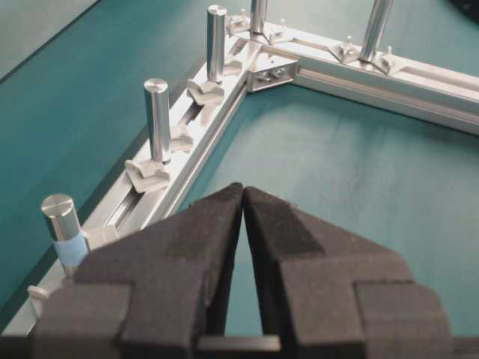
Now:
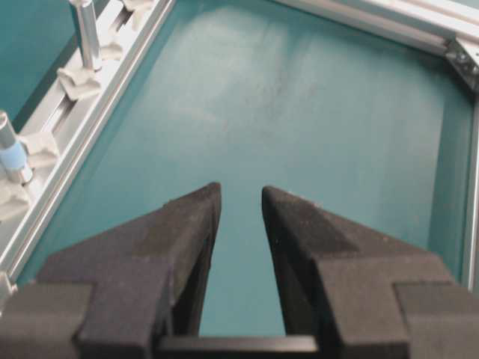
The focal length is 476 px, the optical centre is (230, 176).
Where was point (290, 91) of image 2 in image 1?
[369, 187]
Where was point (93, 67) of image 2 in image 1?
[162, 159]
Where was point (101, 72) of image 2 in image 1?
[170, 164]
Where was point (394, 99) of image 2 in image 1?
out of view
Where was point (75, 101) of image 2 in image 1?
[142, 194]
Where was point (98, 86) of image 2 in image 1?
[166, 178]
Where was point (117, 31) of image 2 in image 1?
[186, 125]
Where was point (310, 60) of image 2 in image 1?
[387, 155]
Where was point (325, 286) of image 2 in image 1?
on the gripper
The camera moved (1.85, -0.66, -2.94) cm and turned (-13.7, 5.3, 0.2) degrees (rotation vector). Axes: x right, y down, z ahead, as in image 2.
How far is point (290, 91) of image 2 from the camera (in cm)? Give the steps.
Match in image 1: (369, 187)
Lens distortion: small
Without the rotation = (369, 187) rotated by (13.7, -5.3, -0.2) degrees = (325, 72)
Parallax in x = 325 - 290 = 35 px
Pixels from centre = 325 - 230 = 95 px
Depth = (focal length * move right - pixels from centre * move ahead) / parallax = (476 * 1.85 - 95 * (-2.94)) / 35 = (880.6 - (-279.3)) / 35 = 1159.9 / 35 = 33.1 cm
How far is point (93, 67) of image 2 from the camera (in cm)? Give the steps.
Match in image 1: (162, 159)
Lens distortion: small
Without the rotation = (162, 159) rotated by (13.7, -5.3, -0.2) degrees = (112, 41)
Parallax in y = 41 - 67 = -26 px
Pixels from centre = 41 - 176 = -135 px
Depth = (focal length * move down - pixels from centre * move ahead) / parallax = (476 * (-0.66) - (-135) * (-2.94)) / (-26) = (-314.16 - 396.9) / (-26) = -711.06 / (-26) = 27.3 cm
